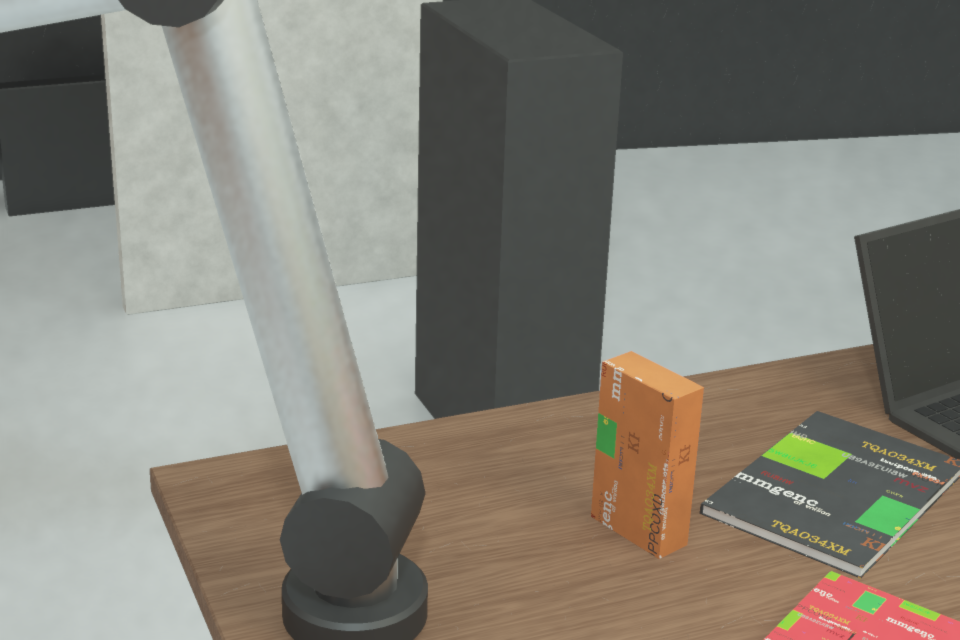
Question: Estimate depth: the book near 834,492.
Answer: I'd say 1.49 meters.

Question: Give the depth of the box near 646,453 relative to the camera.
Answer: I'd estimate 1.37 meters.

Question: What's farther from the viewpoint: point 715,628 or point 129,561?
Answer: Point 129,561 sits farther back.

